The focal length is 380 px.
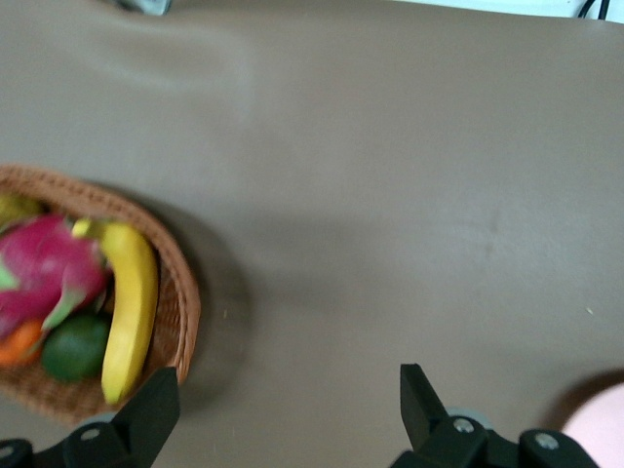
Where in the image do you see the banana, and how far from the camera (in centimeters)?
[131,308], 38.5 centimeters

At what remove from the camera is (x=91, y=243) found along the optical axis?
374mm

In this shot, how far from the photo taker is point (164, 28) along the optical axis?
0.440 meters

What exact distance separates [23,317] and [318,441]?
1.072ft

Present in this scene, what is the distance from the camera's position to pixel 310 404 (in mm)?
412

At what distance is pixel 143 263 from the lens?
387 millimetres

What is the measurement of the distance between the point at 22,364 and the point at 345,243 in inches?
14.83

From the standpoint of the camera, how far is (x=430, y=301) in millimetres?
389

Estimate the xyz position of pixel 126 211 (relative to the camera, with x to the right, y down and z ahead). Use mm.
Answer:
(-189, -25, 377)

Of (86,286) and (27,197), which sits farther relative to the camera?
(27,197)

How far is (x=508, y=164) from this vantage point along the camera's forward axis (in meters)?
0.375

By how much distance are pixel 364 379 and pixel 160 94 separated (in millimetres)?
400

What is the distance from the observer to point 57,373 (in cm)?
40.2

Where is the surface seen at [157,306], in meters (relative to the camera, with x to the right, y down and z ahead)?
(-0.176, 0.080, 0.422)

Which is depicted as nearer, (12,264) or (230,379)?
(12,264)

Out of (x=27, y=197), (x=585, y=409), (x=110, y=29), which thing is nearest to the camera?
(x=585, y=409)

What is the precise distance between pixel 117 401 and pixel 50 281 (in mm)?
139

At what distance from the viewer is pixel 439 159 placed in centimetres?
38.7
